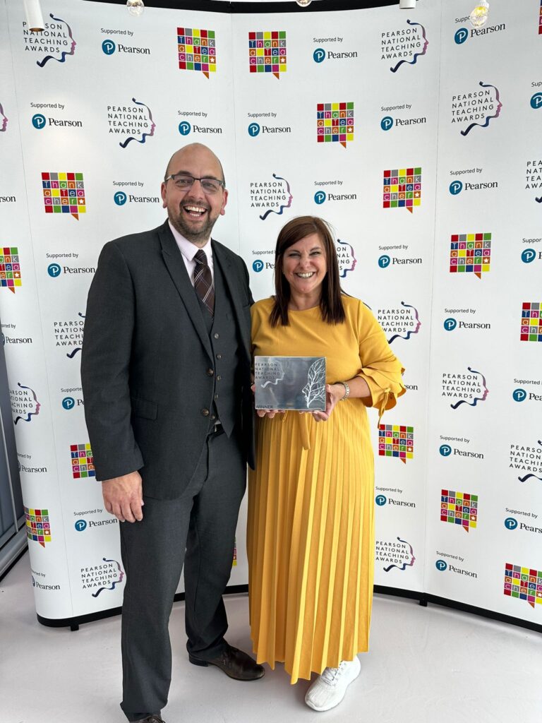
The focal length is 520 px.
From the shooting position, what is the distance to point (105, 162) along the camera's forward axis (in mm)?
2482

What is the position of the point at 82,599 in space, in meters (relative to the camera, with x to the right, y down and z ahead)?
(-1.01, 1.28, 2.80)

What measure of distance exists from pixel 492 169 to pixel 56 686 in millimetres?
3132

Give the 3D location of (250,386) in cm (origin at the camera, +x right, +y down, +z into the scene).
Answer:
(-8, 10, 208)

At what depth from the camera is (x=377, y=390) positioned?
2.05 m

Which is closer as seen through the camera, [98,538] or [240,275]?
[240,275]

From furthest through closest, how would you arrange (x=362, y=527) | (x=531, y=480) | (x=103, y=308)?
(x=531, y=480) > (x=362, y=527) > (x=103, y=308)

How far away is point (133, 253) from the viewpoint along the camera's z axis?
6.07 ft

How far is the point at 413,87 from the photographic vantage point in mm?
2551

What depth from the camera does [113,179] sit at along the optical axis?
250 centimetres

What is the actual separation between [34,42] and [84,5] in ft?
0.94

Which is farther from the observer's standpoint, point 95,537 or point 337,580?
point 95,537

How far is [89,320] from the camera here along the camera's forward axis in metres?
1.82

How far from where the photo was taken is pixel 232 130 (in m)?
2.67

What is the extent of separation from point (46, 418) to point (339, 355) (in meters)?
1.51

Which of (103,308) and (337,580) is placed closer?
(103,308)

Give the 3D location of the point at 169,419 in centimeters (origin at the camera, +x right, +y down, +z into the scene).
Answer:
(-37, 21, 189)

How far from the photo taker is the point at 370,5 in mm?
2520

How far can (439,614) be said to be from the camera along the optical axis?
2863mm

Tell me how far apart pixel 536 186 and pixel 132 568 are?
94.2 inches

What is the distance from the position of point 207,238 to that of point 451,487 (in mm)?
1841

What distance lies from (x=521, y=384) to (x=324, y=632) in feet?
4.82

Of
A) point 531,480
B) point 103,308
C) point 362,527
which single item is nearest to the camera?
point 103,308
